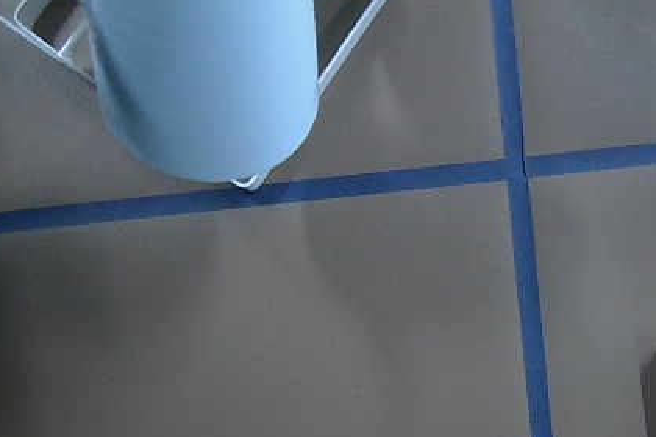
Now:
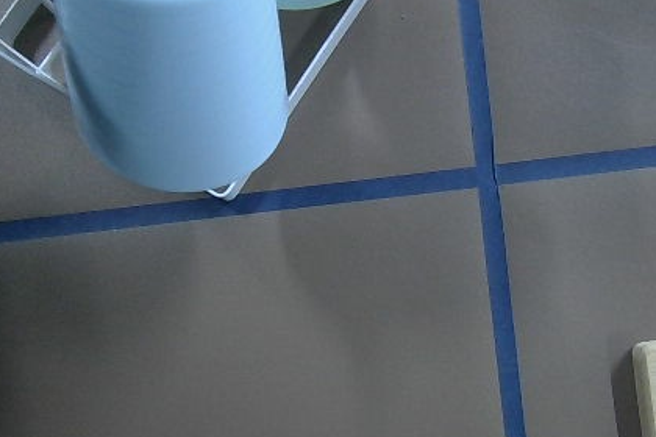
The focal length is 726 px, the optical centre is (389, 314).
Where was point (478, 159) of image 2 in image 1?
[507, 151]
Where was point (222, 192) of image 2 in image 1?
[245, 183]
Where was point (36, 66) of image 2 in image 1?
[56, 50]
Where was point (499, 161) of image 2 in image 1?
[528, 153]
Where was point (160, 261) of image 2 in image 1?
[181, 252]
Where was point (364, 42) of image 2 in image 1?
[392, 29]
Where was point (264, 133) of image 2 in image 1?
[295, 122]
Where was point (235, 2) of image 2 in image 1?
out of view
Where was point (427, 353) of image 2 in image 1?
[452, 349]
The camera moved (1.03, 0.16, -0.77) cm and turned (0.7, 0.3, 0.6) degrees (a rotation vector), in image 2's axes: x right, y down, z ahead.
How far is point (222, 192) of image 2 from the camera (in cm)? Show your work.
Same point in image 1: (245, 183)
Lens distortion: small
With the camera's turn undone = (245, 183) rotated by (-0.7, -0.3, -0.6) degrees = (240, 194)
Shift in x = 240 − 222 = 18 px
Pixels from centre = 240 − 389 = -149 px
Depth = (focal length × move right − pixels from centre × move ahead) / shift = (726 × 1.03 − (-149) × (-0.77)) / 18 = (747.78 − 114.73) / 18 = 633.05 / 18 = 35.2 cm
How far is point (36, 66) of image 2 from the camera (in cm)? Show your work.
Same point in image 1: (56, 50)
Lens distortion: small
With the camera's turn undone = (56, 50) rotated by (-0.7, -0.3, -0.6) degrees = (50, 63)
Shift in x = 50 − 36 = 14 px
Pixels from centre = 50 − 389 = -339 px
Depth = (focal length × move right − pixels from centre × move ahead) / shift = (726 × 1.03 − (-339) × (-0.77)) / 14 = (747.78 − 261.03) / 14 = 486.75 / 14 = 34.8 cm
